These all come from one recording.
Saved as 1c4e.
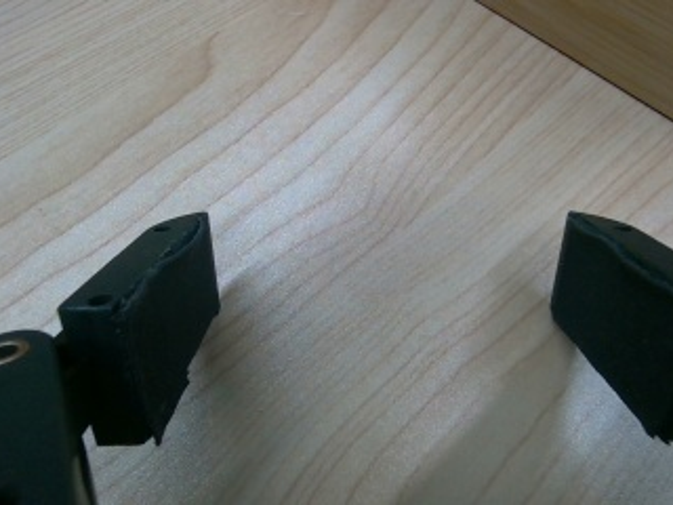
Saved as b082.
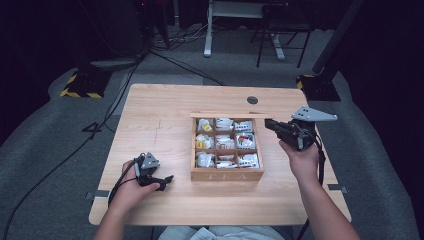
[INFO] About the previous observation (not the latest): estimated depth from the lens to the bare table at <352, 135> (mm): 121
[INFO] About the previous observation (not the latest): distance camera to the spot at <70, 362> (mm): 64
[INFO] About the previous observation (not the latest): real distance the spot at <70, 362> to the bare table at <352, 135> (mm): 84
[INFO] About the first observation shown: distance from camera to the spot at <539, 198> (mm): 112
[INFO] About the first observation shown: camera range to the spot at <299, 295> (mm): 103
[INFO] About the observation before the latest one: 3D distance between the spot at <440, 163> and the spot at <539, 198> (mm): 26
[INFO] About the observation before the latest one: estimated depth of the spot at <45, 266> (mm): 108
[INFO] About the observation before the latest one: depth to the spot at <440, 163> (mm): 117
